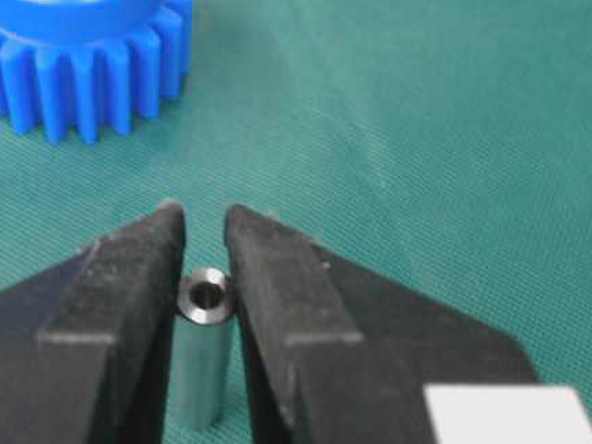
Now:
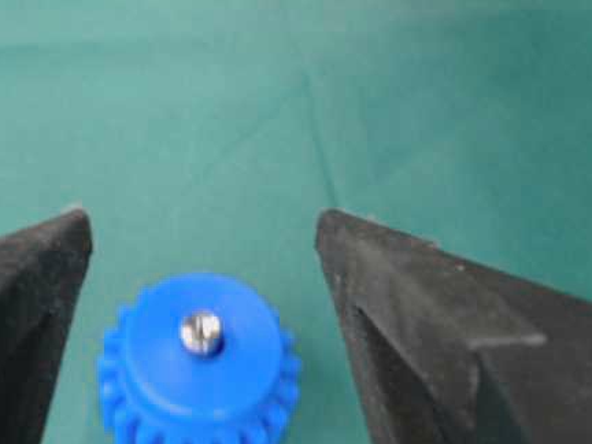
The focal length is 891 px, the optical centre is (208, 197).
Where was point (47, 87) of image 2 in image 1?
out of view
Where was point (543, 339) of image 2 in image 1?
on the gripper
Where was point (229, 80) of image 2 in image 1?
out of view
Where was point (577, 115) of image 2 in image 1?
out of view
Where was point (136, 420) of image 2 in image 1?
out of view
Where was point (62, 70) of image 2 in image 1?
out of view
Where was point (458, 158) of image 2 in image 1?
out of view
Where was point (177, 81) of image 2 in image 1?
out of view
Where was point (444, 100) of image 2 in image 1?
out of view
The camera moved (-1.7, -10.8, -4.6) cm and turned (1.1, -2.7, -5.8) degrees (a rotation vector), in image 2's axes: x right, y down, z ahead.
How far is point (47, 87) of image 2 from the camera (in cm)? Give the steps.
Match in image 1: out of view, so can't triangulate
Estimated depth ~ 38.6 cm
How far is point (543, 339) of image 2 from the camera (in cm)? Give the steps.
Match in image 1: it moves with the camera, so can't triangulate
Estimated depth ~ 8.7 cm
